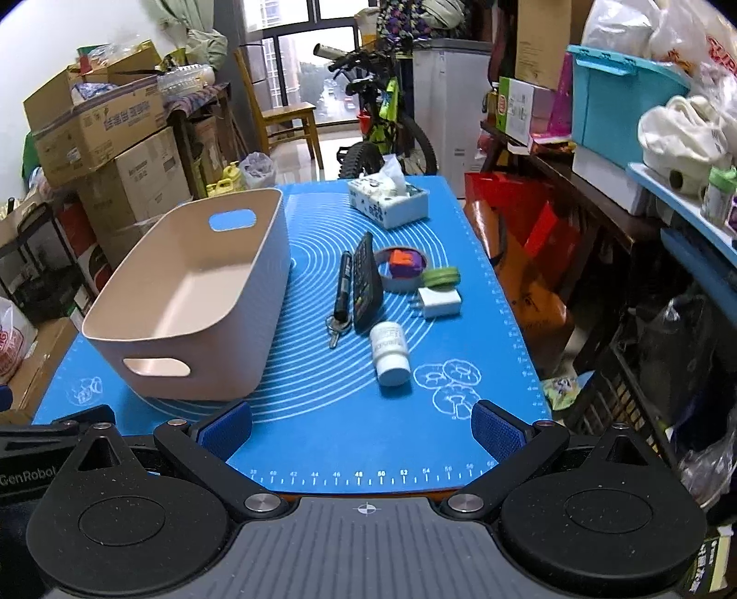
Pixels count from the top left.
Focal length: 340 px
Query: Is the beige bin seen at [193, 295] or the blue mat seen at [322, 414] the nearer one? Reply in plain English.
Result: The blue mat is nearer the lens.
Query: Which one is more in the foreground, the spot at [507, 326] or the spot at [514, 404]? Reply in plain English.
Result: The spot at [514, 404] is in front.
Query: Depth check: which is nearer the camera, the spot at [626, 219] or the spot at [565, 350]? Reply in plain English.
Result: The spot at [626, 219], it seems.
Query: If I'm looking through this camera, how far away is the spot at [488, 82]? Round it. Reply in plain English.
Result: Estimated at 1.16 metres.
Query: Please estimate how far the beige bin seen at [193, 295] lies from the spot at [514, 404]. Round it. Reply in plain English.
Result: About 0.46 metres, straight-line.
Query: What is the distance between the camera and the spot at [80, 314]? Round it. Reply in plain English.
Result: 0.96 metres, roughly.
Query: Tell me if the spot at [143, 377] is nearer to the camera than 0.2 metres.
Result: No.
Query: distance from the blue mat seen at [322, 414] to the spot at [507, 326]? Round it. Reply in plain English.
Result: About 0.24 metres.
